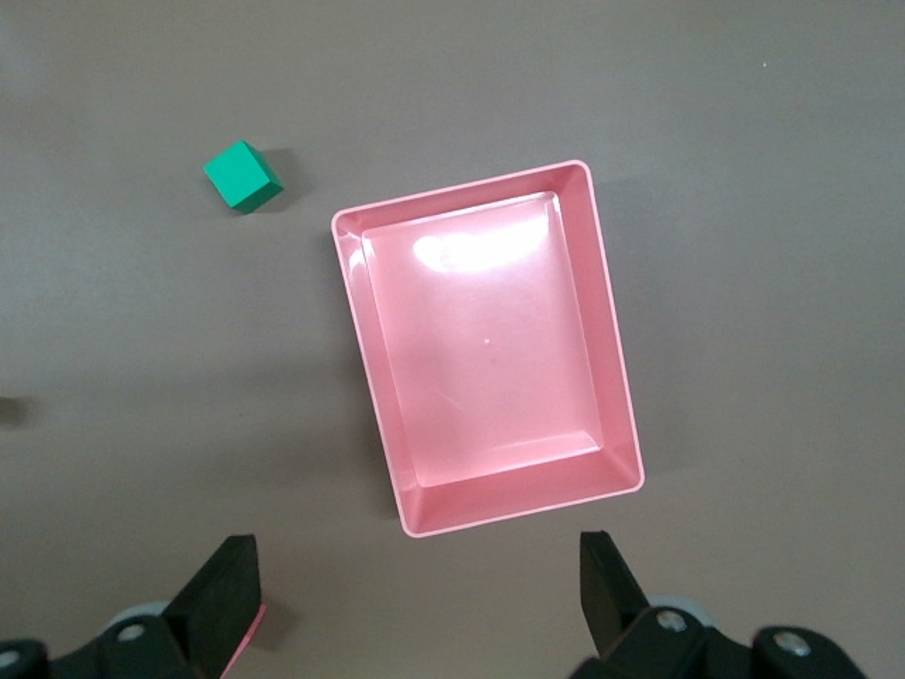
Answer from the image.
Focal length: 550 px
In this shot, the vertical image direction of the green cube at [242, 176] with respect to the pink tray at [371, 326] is up.
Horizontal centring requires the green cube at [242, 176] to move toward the right.
